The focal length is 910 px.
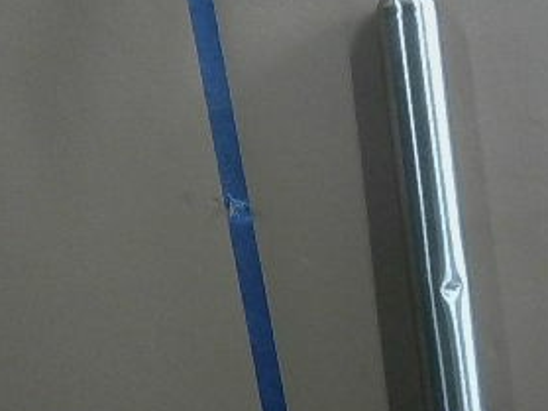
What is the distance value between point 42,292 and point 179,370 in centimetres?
6.3

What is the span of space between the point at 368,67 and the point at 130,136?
98 millimetres

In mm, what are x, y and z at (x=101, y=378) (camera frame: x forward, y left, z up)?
(380, 68, -69)

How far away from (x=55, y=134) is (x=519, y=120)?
0.18 meters

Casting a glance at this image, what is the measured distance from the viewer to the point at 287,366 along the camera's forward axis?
37.7 cm

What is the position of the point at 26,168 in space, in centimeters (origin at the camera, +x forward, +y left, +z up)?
(37.1, 9.6, 1.5)

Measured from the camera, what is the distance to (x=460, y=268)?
353 millimetres

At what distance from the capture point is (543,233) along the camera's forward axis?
1.200 feet

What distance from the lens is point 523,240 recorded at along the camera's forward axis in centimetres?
36.7

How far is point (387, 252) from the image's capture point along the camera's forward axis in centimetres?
37.0

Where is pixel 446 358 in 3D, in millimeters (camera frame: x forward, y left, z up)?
(354, -67, -60)

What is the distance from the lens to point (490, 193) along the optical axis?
0.36m

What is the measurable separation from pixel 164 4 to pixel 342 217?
109 millimetres

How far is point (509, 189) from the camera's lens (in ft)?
1.20

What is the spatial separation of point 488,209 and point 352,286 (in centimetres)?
6.3

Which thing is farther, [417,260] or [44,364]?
[44,364]

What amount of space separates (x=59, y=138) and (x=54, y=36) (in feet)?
0.13

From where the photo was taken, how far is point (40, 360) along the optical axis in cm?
38.0

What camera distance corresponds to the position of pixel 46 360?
1.245ft
